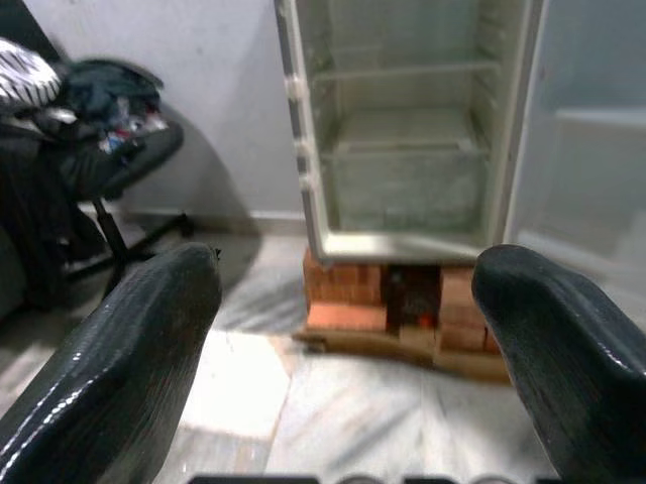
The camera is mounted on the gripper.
**Question:** Between the floor at pixel x=333, y=424 and the surface at x=61, y=78, what's the distance? Give it in cm. Just the number.
**Answer:** 111.4

**Question:** The floor at pixel x=333, y=424 is how far from the camera? Give it in cm. Just the number.
**Answer:** 90.3

**Question:** does the surface at x=299, y=350 sit closer to the lens than the surface at x=285, y=42 does
**Answer:** No

**Question:** What is the distance between the camera and the surface at x=174, y=407? Give it in cm. Just the number.
**Answer:** 7.9

**Question:** Let me know how far beyond the surface at x=572, y=110 the surface at x=61, y=78 sits along the viewing direction. Give it in cm. Just the number.
**Answer:** 46.7

**Question:** Guess how far the surface at x=456, y=184 is from the lens. Give it in cm. Just the number.
**Answer:** 93.8

**Question:** What depth would a depth sensor at the camera report for the surface at x=344, y=183? Give it in cm. Just the number.
**Answer:** 98.0

